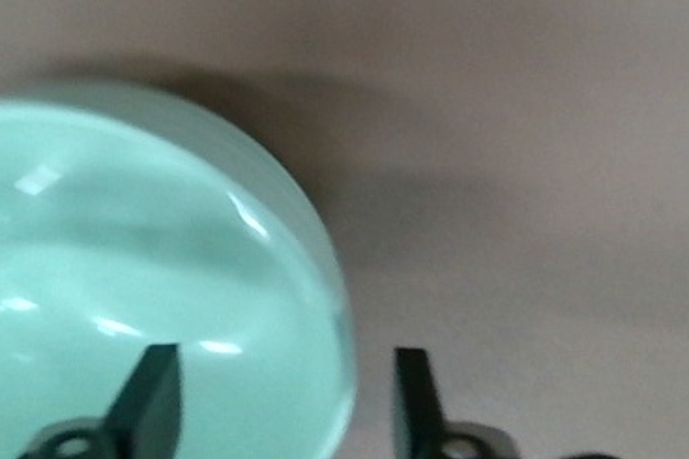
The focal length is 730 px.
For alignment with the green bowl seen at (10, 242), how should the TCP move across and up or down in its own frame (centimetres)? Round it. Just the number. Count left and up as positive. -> [+9, +2]
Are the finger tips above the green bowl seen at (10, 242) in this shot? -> no
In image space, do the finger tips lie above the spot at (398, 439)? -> yes
